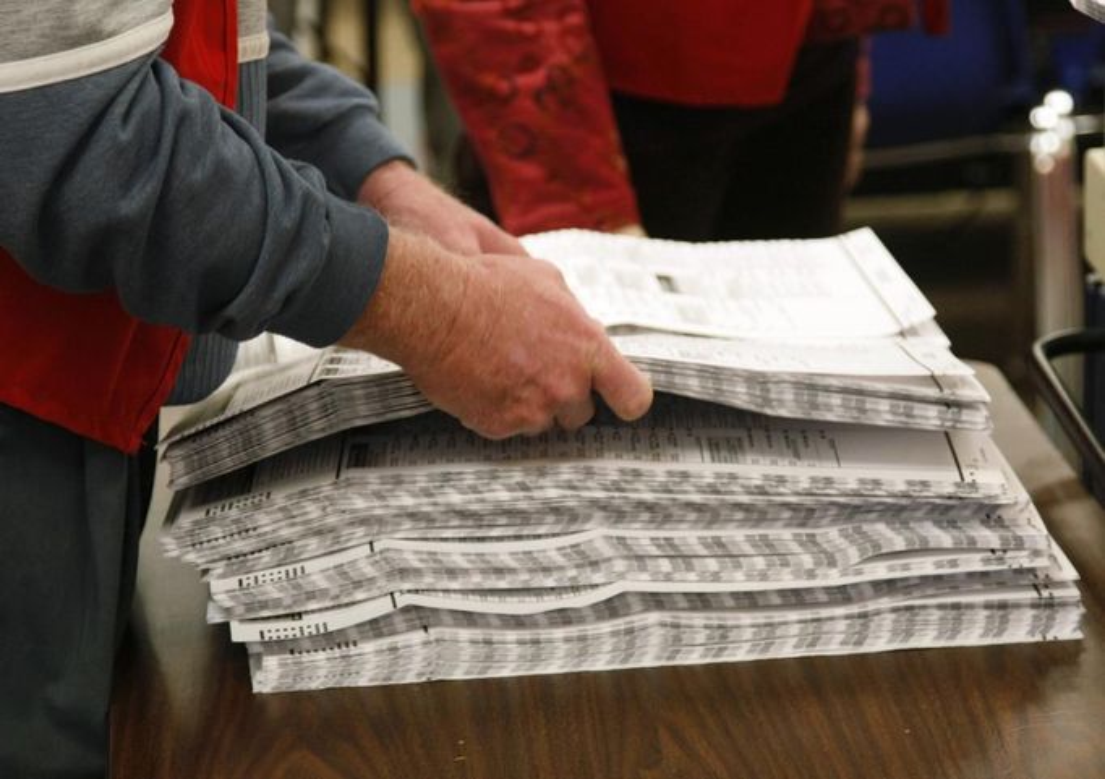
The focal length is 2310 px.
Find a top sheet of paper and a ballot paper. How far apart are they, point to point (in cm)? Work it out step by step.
Top sheet of paper: pixel (741, 285), depth ~ 127.8 cm
Ballot paper: pixel (610, 509), depth ~ 110.9 cm
Difference in the image plane ~ 13.8 cm
Depth difference = 127.8 - 110.9 = 16.9 cm
Straight-line distance = sqrt(difference in the image plane**2 + depth difference**2) = sqrt(13.8**2 + 16.9**2) = 21.8 cm
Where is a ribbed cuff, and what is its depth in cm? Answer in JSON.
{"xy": [339, 277], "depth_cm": 104.7}
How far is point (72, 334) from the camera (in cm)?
106.6
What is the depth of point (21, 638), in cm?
107.7
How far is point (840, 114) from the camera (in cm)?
185.3
